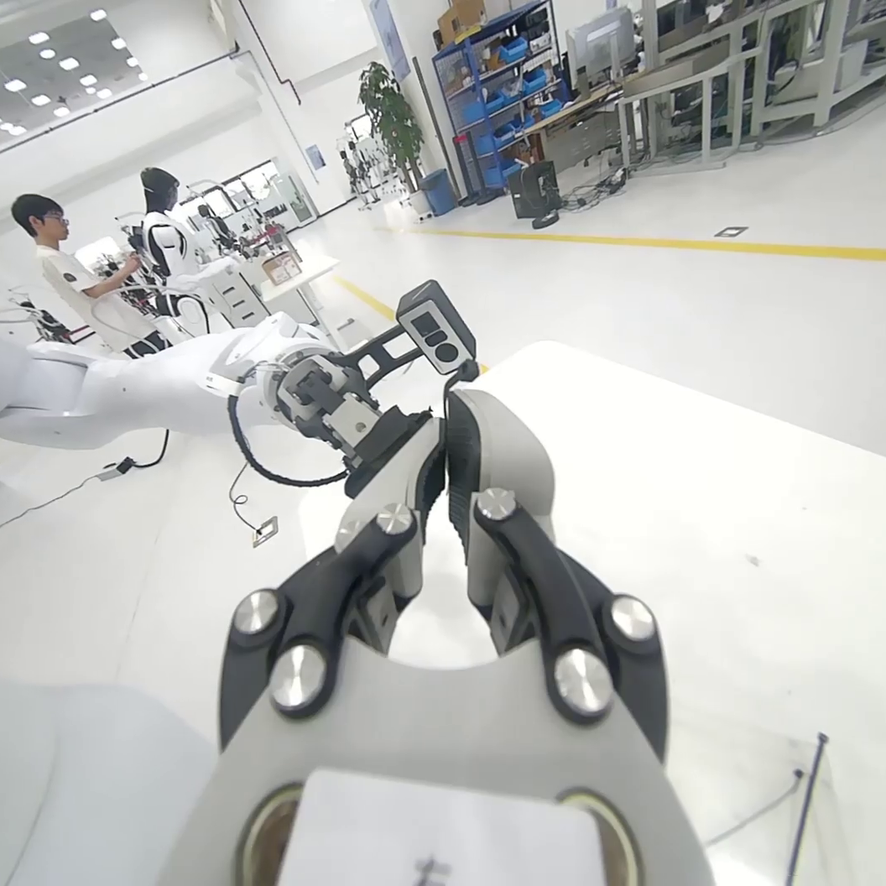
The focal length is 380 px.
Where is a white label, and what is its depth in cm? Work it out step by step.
Location: (362, 829)
Endpoints: (294, 827), (596, 827)
Span in pixels = 596 - 294 = 302 px
Real span ≈ 3.5 cm
Depth = focal length * real span / span in pixels = 380 * 3.5 / 302 = 4.4 cm
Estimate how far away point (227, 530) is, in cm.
181.8
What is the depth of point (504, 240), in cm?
340.0
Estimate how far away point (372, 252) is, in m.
4.834
